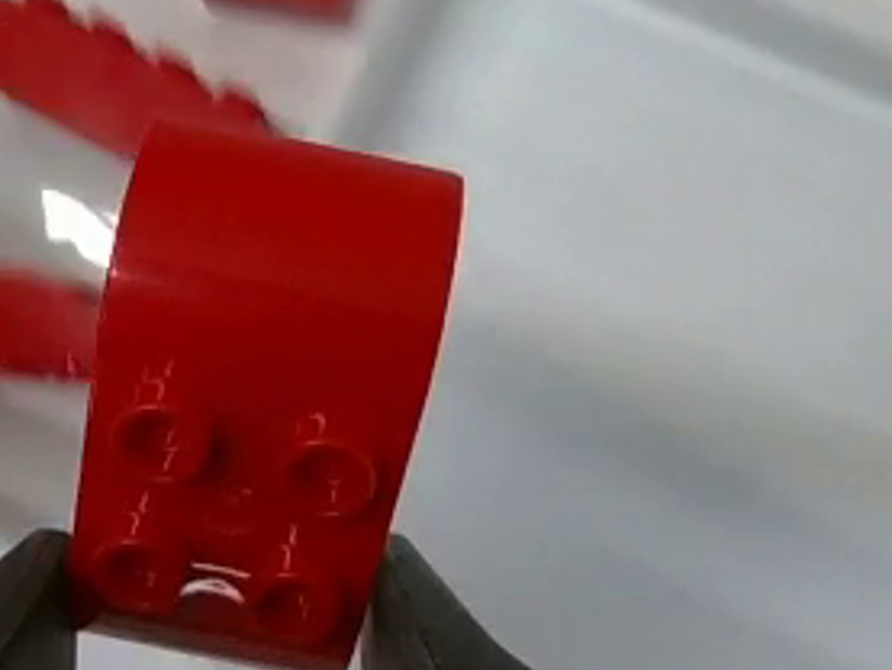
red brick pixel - [262, 375]
